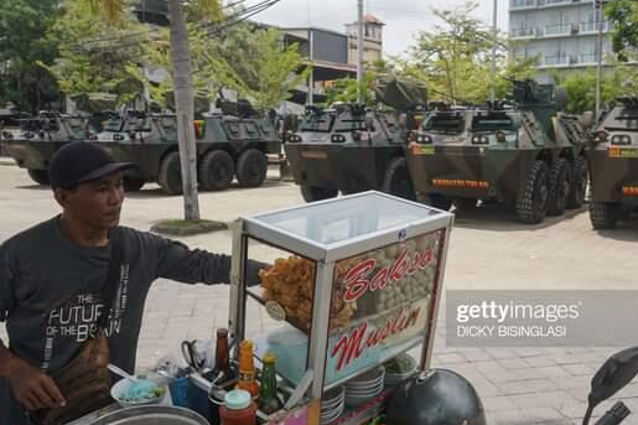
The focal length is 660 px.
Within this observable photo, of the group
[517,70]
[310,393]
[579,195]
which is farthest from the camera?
[517,70]

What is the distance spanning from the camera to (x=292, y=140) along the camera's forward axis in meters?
12.8

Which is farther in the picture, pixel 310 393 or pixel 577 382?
pixel 577 382

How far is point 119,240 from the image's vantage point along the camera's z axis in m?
2.25

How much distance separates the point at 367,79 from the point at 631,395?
22.6m

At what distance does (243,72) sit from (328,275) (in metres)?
27.8

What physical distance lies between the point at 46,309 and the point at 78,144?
526mm

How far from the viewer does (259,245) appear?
228cm

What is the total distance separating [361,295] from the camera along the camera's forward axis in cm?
211

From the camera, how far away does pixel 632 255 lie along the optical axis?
26.1ft

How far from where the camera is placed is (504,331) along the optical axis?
5.19 meters

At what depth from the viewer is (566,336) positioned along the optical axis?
196 inches

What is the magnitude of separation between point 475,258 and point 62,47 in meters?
24.4

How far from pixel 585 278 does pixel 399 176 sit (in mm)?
5787

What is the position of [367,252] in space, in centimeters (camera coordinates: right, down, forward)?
(15, 12, 205)

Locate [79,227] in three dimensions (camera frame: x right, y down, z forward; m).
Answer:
(-0.77, 0.05, 2.16)

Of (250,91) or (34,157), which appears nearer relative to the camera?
(34,157)

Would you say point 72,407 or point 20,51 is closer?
point 72,407

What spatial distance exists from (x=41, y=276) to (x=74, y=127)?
16.2 metres

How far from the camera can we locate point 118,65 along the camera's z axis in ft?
94.7

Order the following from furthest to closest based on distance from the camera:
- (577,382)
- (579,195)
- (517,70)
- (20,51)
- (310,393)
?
(20,51) → (517,70) → (579,195) → (577,382) → (310,393)

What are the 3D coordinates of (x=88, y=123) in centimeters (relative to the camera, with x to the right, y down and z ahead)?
(-591, -229, 1735)

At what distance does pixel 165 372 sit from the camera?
2.16 m
